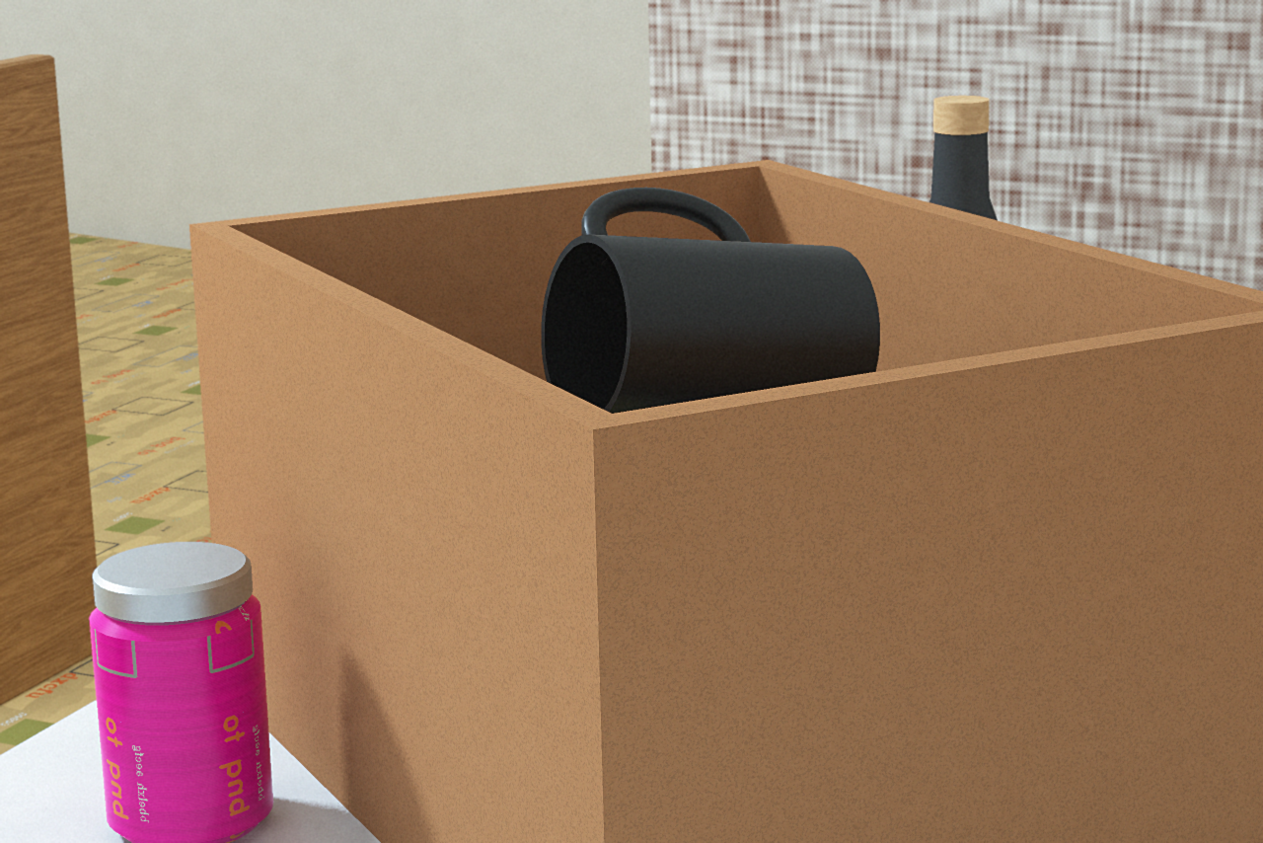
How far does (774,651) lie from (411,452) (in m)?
0.167

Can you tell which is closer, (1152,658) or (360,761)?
(1152,658)

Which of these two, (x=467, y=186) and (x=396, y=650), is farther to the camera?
(x=467, y=186)

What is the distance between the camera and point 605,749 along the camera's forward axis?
0.794 meters

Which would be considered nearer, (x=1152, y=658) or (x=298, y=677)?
(x=1152, y=658)

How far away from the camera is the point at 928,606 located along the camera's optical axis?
842 millimetres

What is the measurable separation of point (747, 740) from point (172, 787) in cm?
27.4

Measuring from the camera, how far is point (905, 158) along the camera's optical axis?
162.2 cm

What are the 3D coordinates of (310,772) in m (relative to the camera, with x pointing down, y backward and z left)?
(0.150, -1.065, 0.138)

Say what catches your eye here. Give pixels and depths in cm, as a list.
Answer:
- mug (699,310): 93.3 cm

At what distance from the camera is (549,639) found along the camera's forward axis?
81.8 centimetres

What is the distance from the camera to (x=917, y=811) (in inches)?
33.87

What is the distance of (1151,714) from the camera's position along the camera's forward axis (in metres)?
0.901

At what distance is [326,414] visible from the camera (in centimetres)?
98.2

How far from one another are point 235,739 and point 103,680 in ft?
0.187

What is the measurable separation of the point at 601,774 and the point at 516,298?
16.54 inches

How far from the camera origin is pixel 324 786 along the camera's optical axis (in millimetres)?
1051

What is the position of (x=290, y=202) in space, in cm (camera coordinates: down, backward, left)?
(-49.5, -562.5, 77.2)
